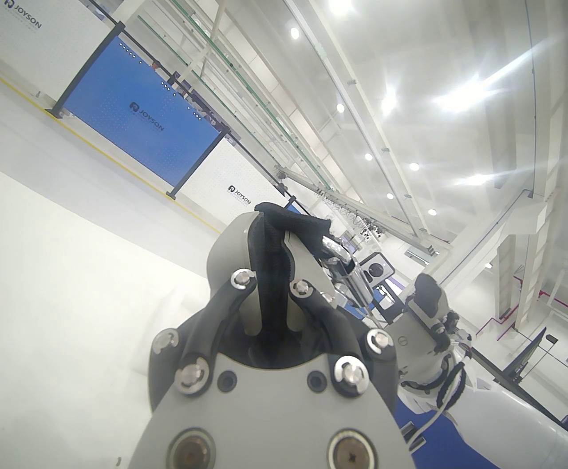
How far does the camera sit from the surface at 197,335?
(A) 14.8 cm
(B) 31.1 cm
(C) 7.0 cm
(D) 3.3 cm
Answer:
(C)
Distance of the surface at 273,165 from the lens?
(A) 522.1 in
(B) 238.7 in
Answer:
(B)
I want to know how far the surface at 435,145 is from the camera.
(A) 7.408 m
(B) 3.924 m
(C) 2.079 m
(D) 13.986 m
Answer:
(B)
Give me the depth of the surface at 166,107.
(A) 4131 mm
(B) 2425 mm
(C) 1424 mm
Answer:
(B)
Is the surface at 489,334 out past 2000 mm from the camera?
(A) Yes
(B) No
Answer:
(A)
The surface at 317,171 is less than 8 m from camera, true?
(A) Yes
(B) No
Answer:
(A)
